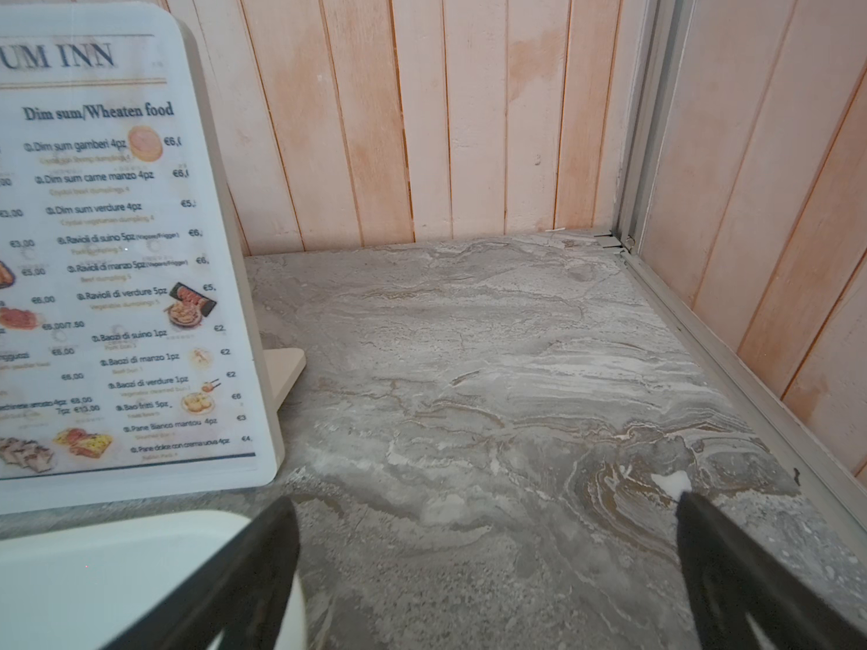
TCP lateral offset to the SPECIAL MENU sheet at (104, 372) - left 8 in
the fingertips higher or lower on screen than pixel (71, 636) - higher
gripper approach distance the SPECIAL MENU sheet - 4 in
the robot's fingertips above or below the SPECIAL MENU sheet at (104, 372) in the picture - below
